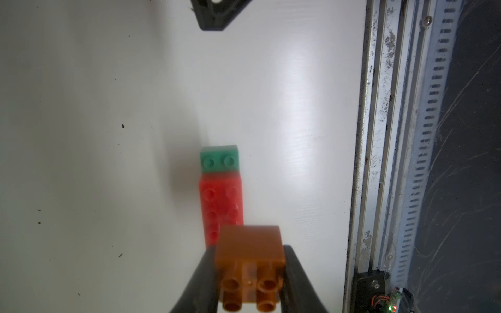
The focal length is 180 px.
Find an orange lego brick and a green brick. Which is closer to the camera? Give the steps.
Orange lego brick: pixel (250, 260), depth ≈ 7.5 cm
Green brick: pixel (219, 160), depth ≈ 14.4 cm
Comparison: 7.5 < 14.4
Closer to the camera: orange lego brick
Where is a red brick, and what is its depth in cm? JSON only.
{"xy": [220, 205], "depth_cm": 14.2}
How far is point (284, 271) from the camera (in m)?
0.08
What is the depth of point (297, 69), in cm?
22.2
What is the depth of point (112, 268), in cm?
25.4
